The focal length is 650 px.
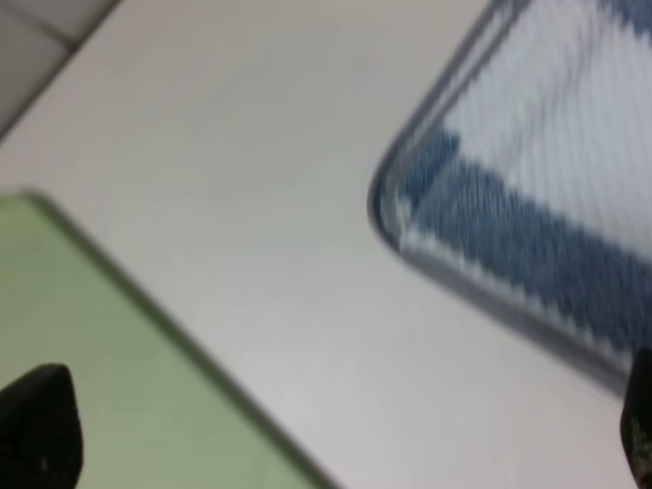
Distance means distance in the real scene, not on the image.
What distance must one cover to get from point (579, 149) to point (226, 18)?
0.213m

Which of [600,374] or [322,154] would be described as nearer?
[600,374]

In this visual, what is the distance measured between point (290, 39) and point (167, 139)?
0.093 meters

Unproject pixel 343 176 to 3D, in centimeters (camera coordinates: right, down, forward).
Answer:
(0.9, -3.6, 35.1)

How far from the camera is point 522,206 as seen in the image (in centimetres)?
29.5

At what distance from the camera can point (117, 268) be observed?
1.273 feet

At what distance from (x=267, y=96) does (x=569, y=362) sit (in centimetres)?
21.0

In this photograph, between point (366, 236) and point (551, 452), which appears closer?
point (551, 452)

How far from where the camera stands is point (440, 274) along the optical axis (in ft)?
1.031

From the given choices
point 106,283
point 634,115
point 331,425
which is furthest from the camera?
point 106,283

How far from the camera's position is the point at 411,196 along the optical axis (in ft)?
1.043

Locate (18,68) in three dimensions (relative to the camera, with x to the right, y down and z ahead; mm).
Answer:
(-189, -108, 407)

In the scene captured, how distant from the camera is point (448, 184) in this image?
30.1cm

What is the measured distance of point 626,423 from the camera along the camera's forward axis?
4.47 inches

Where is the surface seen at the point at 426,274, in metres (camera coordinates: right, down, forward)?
(0.050, 0.015, 0.326)

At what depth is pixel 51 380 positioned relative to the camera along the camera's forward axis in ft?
0.369

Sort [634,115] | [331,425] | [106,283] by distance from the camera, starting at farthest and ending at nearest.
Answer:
[106,283]
[331,425]
[634,115]

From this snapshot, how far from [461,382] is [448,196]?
0.308 feet

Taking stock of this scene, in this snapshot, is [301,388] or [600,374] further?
[301,388]

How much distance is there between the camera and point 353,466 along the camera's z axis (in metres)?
0.336

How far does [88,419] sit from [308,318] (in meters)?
0.237

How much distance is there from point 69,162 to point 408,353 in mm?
238

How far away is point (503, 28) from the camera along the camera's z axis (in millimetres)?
324
